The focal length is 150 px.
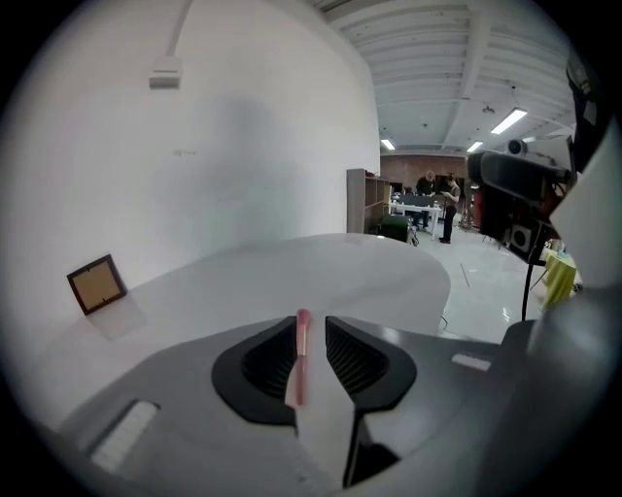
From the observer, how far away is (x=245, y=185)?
47.8 centimetres

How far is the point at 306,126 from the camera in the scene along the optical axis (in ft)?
2.048

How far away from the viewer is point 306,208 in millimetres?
744

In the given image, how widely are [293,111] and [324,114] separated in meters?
0.275

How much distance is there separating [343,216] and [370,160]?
807 mm

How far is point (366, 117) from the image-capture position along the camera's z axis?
114.2 centimetres

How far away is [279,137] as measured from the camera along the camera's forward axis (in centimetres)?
53.0

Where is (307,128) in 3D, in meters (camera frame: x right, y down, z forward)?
(-0.017, -0.606, 0.632)

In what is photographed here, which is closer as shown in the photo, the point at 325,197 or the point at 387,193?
the point at 325,197

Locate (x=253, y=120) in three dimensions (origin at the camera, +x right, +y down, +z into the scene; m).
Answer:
(-0.216, -0.471, 0.426)

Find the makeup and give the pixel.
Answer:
(301, 354)

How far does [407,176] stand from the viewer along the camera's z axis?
447.8 cm

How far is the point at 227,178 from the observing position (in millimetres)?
423

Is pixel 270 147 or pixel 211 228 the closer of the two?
pixel 211 228

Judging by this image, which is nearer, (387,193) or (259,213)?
(259,213)

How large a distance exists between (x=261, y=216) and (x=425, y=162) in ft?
20.293

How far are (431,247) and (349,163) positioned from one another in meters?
2.828

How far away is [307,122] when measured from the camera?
2.043 ft
